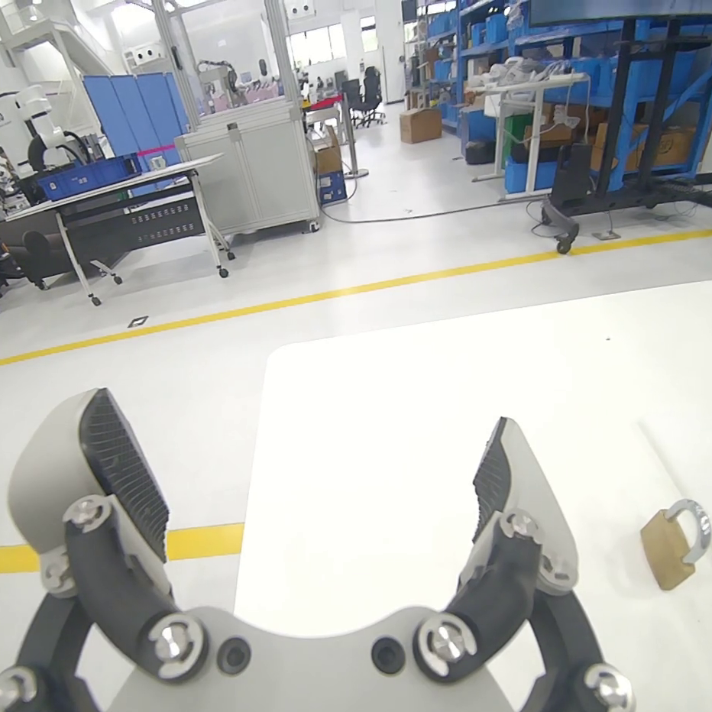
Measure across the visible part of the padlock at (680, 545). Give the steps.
Actual span ≈ 4.2 cm
Edges: (662, 510), (694, 571)
Span in the image = √((694 - 662)² + (571 - 510)²) = 69 px
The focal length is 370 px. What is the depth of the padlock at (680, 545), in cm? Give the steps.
Depth = focal length · actual span / span in the image = 370 · 4.2 / 69 = 22.5 cm
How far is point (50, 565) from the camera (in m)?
0.077
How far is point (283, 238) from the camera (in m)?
2.685
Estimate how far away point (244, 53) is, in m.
3.332
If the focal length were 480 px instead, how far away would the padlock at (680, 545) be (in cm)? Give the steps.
Depth = focal length · actual span / span in the image = 480 · 4.2 / 69 = 29.2 cm
